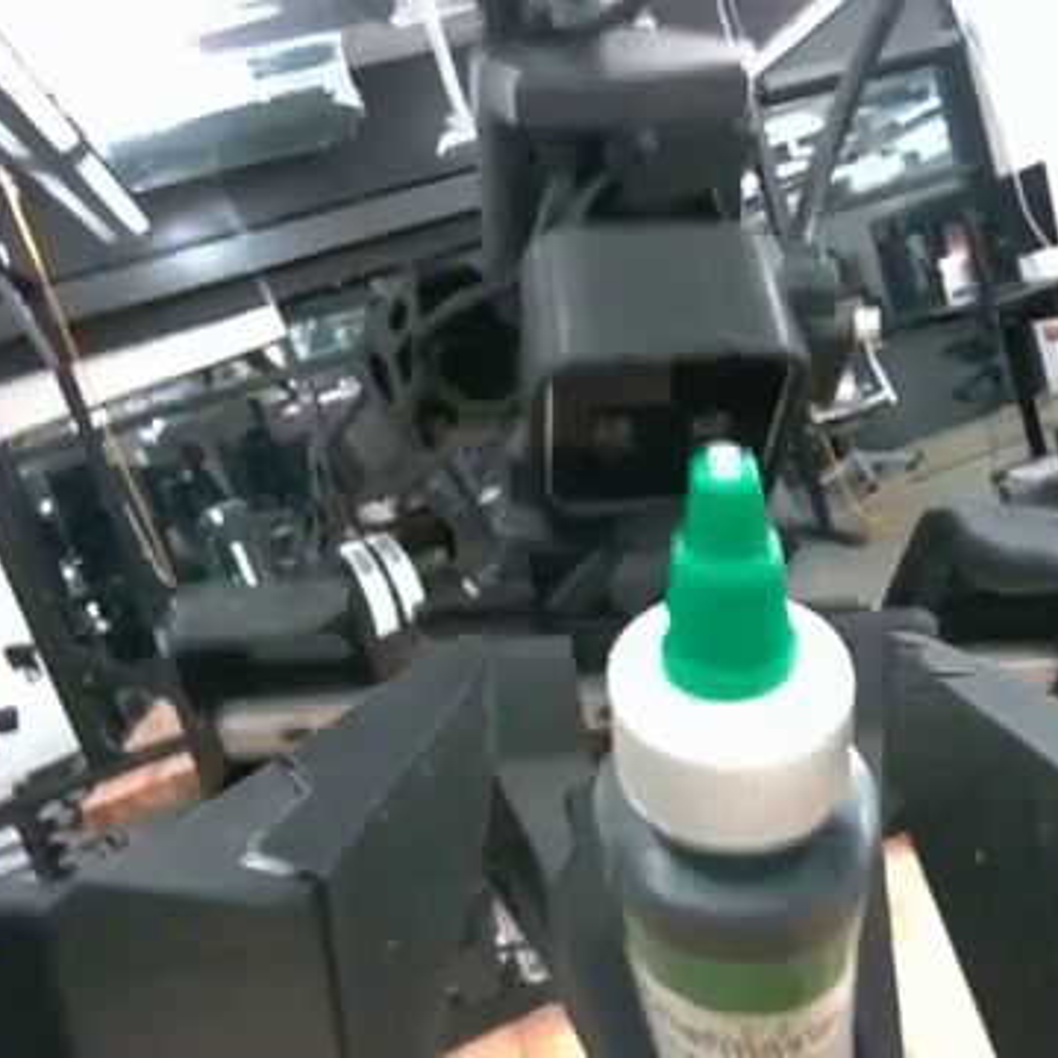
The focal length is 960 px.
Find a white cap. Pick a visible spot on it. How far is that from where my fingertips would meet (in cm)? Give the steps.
Where the fingertips would meet: at (710, 683), depth ≈ 10.9 cm
White cap: at (730, 765), depth ≈ 9.3 cm
Forward = object depth - fingertip depth = 9.3 - 10.9 = -1.6 cm
Right of the fingertips ≈ 0.0 cm
Down from the fingertips ≈ 0.5 cm
Distance = sqrt(forward^2 + right^2 + down^2) = sqrt((-1.6)^2 + 0.0^2 + 0.5^2) = 1.7 cm
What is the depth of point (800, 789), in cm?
9.6
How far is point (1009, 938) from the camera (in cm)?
8.4
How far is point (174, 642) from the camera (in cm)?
16.4
